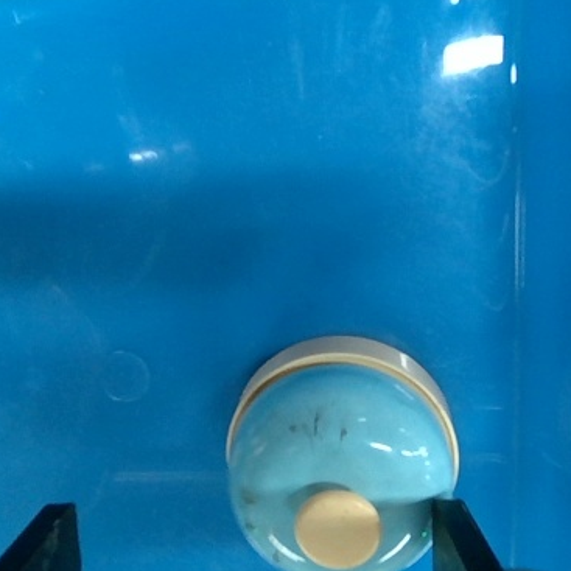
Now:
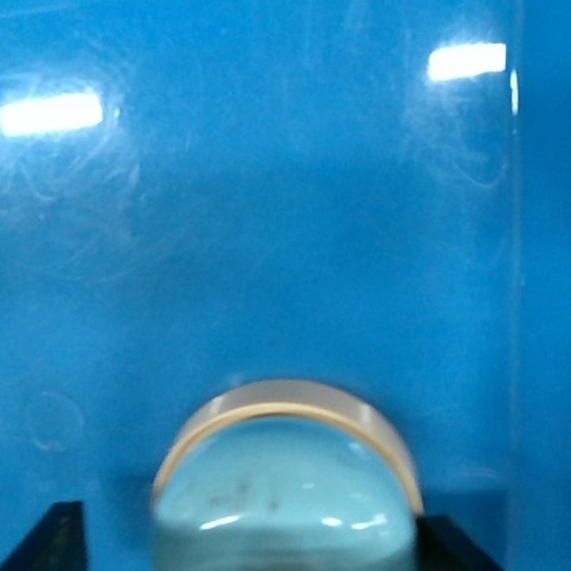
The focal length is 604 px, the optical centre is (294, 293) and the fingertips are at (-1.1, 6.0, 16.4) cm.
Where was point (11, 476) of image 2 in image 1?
[88, 423]
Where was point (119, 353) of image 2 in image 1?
[181, 317]
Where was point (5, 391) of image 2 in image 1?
[77, 352]
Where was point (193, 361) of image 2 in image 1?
[252, 322]
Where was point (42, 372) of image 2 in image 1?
[111, 334]
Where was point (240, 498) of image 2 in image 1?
[313, 426]
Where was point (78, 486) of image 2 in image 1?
[152, 429]
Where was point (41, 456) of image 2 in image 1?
[114, 405]
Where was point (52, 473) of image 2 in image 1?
[125, 419]
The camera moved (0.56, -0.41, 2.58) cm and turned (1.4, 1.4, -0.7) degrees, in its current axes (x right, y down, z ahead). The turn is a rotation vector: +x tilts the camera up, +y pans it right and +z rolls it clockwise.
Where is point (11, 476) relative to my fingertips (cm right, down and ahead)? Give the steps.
Match in image 1: (88, 423)
Lens distortion: small
With the camera's turn undone = (88, 423) rotated by (-1.4, -1.4, 0.7) degrees = (68, 437)
Shift in x = 68 − 11 = 57 px
Pixels from centre = 68 − 294 = -226 px
Depth = (focal length × move right − pixels from centre × move ahead) / shift = (604 × 0.56 − (-226) × 2.58) / 57 = (338.24 − (-583.08)) / 57 = 921.32 / 57 = 16.2 cm
Right of the camera = (x − centre x) × depth / focal length = (11 − 294) × 16.2 / 604 = -7.6 cm
Down from the camera = (y − centre y) × depth / focal length = (476 − 293) × 16.2 / 604 = 4.9 cm
From the fingertips = (right, down, depth) − fingertips = (-7.6, 4.9, 16.2) − (-1.1, 6.0, 16.4) = (-6.5, -1.1, -0.2) cm
Between the fingers? no
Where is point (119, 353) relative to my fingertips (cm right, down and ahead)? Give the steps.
Match in image 1: (181, 317)
Lens distortion: small
With the camera's turn undone = (181, 317) rotated by (-1.4, -1.4, 0.7) degrees = (165, 330)
Shift in x = 165 − 119 = 46 px
Pixels from centre = 165 − 294 = -129 px
Depth = (focal length × move right − pixels from centre × move ahead) / shift = (604 × 0.56 − (-129) × 2.58) / 46 = (338.24 − (-332.82)) / 46 = 671.06 / 46 = 14.6 cm
Right of the camera = (x − centre x) × depth / focal length = (119 − 294) × 14.6 / 604 = -4.2 cm
Down from the camera = (y − centre y) × depth / focal length = (353 − 293) × 14.6 / 604 = 1.5 cm
From the fingertips = (right, down, depth) − fingertips = (-4.2, 1.5, 14.6) − (-1.1, 6.0, 16.4) = (-3.1, -4.5, -1.8) cm
Between the fingers? no
